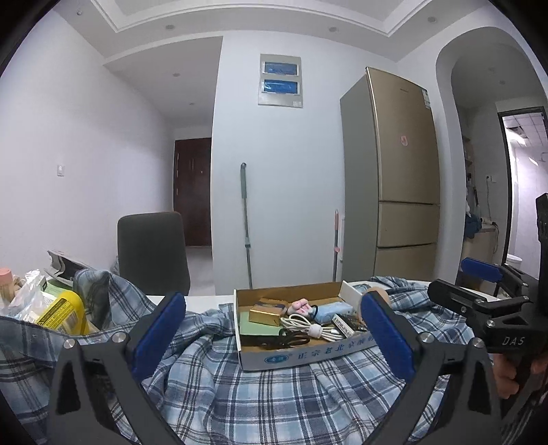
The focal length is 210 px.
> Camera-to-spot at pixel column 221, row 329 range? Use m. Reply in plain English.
I'd estimate 0.31 meters.
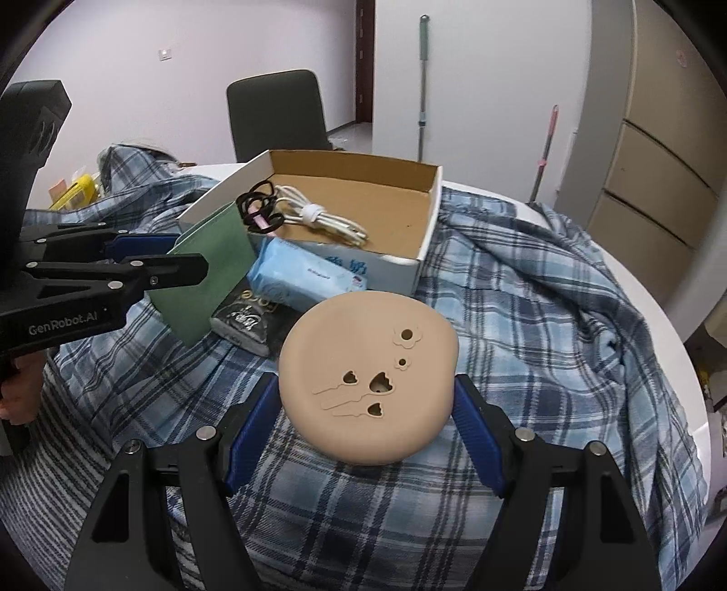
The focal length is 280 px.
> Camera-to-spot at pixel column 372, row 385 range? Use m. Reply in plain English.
I'd estimate 0.11 meters.
